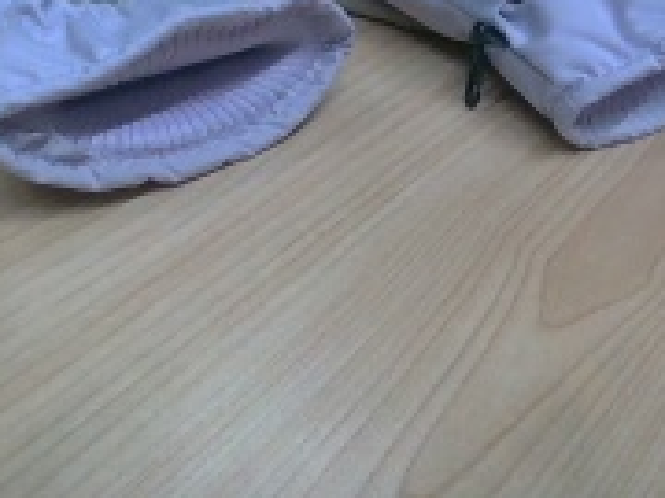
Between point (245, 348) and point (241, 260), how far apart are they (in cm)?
3.0

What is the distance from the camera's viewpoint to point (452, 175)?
0.24m

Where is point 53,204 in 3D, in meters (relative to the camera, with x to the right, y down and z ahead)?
(-0.077, -0.012, 0.216)

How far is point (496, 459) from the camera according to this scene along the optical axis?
0.16m

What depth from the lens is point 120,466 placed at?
15.3 centimetres

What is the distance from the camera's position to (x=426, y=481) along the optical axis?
0.511ft

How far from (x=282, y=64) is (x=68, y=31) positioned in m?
0.07

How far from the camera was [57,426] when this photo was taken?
0.16 metres

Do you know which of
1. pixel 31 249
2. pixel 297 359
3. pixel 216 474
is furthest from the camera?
pixel 31 249

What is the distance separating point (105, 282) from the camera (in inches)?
7.58

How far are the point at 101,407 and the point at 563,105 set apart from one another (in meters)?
0.16

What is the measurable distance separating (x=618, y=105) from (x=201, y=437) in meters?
0.17

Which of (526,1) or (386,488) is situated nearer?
(386,488)

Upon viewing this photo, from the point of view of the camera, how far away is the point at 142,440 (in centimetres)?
15.8

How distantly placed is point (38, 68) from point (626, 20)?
0.18 metres

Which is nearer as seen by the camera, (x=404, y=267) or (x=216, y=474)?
(x=216, y=474)

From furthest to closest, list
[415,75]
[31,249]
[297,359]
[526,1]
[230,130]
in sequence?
[415,75], [526,1], [230,130], [31,249], [297,359]

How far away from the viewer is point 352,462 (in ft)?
0.52

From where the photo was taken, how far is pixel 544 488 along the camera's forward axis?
156 mm

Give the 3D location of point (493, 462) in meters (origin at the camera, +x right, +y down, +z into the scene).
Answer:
(0.031, 0.041, 0.160)

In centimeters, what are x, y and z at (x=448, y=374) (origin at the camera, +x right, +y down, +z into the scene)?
(2.5, 2.7, 17.7)

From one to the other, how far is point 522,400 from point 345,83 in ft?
0.47

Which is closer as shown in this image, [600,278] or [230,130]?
[600,278]
